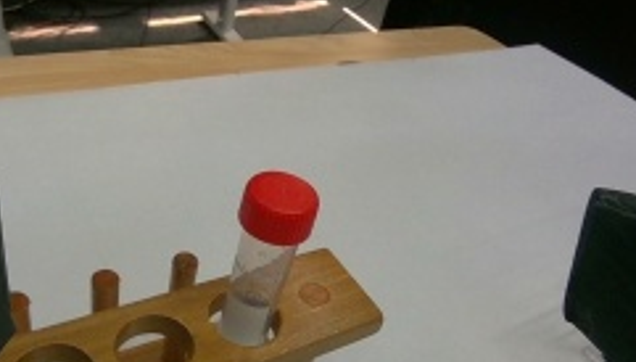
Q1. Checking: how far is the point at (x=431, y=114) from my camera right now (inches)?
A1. 20.0 inches.

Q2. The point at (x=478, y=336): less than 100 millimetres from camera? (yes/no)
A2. No.

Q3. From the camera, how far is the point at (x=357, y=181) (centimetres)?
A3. 40.3 centimetres.

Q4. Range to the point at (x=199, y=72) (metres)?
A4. 0.511 metres.

